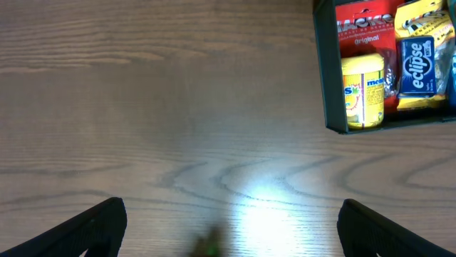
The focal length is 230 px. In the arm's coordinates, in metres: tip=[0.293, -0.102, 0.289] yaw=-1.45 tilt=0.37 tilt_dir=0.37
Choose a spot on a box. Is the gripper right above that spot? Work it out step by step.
Box: pixel (426, 116)
Going straight down, the gripper lands at: (245, 131)
Offset right in the image ~ 0.251 m
Offset up in the image ~ 0.031 m
Image right, in the arm's axes = (cos(yaw), sin(yaw)) = (cos(-1.45), sin(-1.45)) = (0.121, -0.993)
Image up, in the arm's axes = (-sin(yaw), cos(yaw)) = (0.993, 0.121)
Move = offset right * image right + offset up * image up = 0.251 * (0.121, -0.993) + 0.031 * (0.993, 0.121) = (0.061, -0.245) m
Target = tip + move = (0.293, -0.102) + (0.061, -0.245) = (0.354, -0.347) m
Distance to move = sqrt(0.061**2 + (-0.245)**2) = 0.252 m
Lined up (within 0.02 m)? 0.252 >= 0.02, so no
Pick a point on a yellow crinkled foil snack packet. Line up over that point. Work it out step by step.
Yellow crinkled foil snack packet: pixel (422, 20)
Going straight down, the gripper lands at: (245, 131)
Offset right in the image ~ 0.233 m
Offset up in the image ~ 0.158 m
Image right, in the arm's axes = (cos(yaw), sin(yaw)) = (cos(-1.45), sin(-1.45)) = (0.121, -0.993)
Image up, in the arm's axes = (-sin(yaw), cos(yaw)) = (0.993, 0.121)
Move = offset right * image right + offset up * image up = 0.233 * (0.121, -0.993) + 0.158 * (0.993, 0.121) = (0.185, -0.212) m
Target = tip + move = (0.293, -0.102) + (0.185, -0.212) = (0.478, -0.314) m
Distance to move = sqrt(0.185**2 + (-0.212)**2) = 0.281 m
Already lined up (within 0.02 m)? 0.281 >= 0.02, so no
